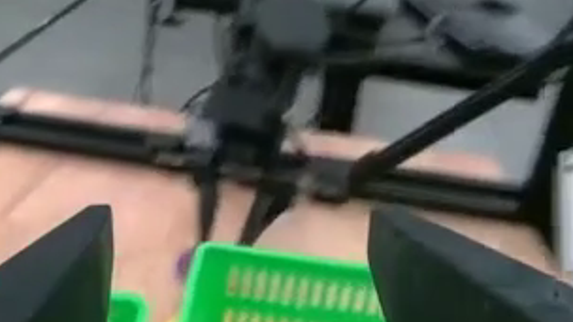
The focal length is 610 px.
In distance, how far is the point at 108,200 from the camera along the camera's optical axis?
689 mm

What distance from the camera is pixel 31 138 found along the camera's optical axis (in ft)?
2.496

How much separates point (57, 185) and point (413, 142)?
42.2 cm

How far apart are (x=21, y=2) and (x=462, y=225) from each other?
4012 millimetres

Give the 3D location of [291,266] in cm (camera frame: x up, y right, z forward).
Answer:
(-5.2, 0.1, 31.1)

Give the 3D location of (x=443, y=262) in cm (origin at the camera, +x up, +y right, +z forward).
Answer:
(-1.3, 2.0, 8.7)

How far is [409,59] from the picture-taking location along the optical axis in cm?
110.6

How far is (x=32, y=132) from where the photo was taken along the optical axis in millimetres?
769

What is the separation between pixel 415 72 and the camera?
110.9 cm

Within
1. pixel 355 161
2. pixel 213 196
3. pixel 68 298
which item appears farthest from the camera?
pixel 355 161

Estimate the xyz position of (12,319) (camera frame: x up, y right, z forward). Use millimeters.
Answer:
(-17, -29, 62)

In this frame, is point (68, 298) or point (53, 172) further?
point (53, 172)

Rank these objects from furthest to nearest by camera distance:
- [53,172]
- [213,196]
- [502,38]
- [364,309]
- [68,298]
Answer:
1. [502,38]
2. [53,172]
3. [213,196]
4. [364,309]
5. [68,298]

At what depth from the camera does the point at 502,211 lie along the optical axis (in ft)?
2.581

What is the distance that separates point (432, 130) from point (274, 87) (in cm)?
27.1

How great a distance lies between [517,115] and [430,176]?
2.104 meters

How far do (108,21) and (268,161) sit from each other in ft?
11.929

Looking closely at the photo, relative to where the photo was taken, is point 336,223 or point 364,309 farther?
point 336,223

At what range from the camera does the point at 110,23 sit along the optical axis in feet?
12.600

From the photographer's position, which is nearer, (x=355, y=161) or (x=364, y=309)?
(x=364, y=309)

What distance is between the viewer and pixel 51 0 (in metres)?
4.084

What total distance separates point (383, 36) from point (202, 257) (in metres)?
0.965

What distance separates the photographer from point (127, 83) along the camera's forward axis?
3085 millimetres
